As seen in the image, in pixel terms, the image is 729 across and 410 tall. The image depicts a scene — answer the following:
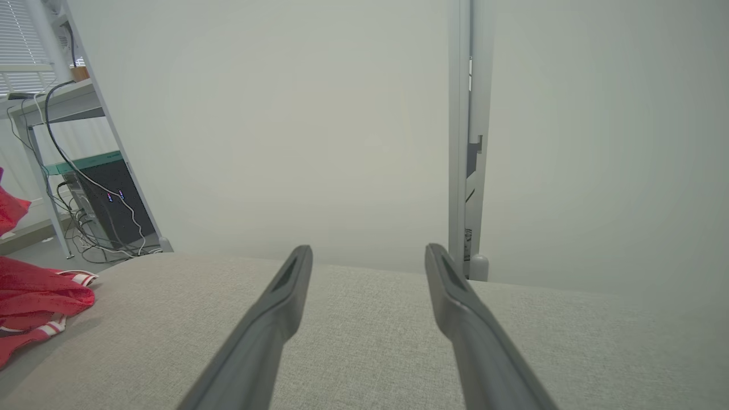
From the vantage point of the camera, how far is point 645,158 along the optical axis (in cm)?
45.4

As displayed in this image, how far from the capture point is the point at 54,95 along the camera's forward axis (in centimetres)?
88.2

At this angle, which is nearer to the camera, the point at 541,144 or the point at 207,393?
the point at 207,393

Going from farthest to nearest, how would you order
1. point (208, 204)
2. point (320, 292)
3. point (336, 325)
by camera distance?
1. point (208, 204)
2. point (320, 292)
3. point (336, 325)

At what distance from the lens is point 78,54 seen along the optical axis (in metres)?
0.998

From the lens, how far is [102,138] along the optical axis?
1.920 m

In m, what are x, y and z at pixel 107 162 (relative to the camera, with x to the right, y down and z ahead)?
(-1.245, -0.316, 1.325)

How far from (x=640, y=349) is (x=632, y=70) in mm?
436

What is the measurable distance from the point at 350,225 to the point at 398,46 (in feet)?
1.292

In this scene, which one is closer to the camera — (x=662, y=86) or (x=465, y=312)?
(x=465, y=312)

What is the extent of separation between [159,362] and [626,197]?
73.0 cm

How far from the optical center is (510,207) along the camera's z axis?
56.9 cm

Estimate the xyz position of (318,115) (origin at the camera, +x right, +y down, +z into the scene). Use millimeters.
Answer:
(-102, -245, 618)

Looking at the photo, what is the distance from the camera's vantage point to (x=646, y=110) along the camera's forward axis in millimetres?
430

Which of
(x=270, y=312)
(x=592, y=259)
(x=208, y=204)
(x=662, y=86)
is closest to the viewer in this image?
(x=270, y=312)

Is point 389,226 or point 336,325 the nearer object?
point 336,325

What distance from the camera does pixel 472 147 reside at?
0.550m

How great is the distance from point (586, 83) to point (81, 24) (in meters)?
1.220

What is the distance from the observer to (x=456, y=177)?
1.897ft

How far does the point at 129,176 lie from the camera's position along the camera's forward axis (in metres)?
1.420

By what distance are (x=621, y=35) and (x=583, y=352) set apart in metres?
0.481

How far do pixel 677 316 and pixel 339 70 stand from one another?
0.624 meters

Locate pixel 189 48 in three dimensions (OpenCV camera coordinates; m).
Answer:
(-0.413, -0.423, 0.650)
